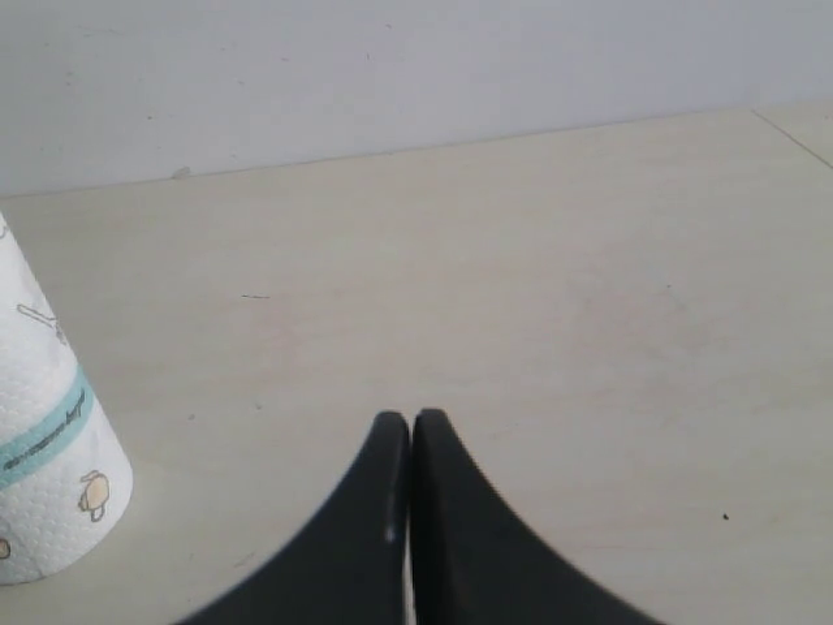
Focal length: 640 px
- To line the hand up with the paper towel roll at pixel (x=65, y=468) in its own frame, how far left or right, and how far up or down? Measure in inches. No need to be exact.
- It's 6 inches left and 4 inches down in the gripper's frame.
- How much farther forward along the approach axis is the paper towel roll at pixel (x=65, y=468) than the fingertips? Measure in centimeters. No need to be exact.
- Approximately 15 centimeters.
